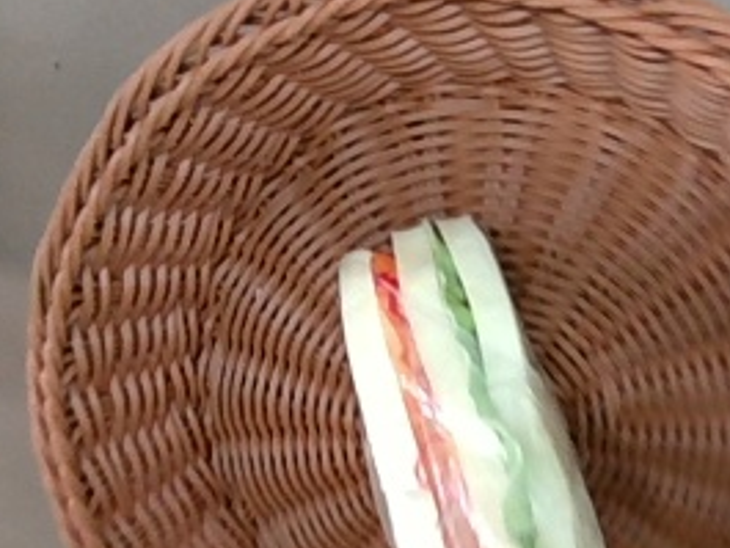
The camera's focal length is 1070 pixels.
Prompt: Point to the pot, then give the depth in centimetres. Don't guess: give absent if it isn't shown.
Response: absent

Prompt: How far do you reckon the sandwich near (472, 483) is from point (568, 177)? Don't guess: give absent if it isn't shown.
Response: around 10.9 cm

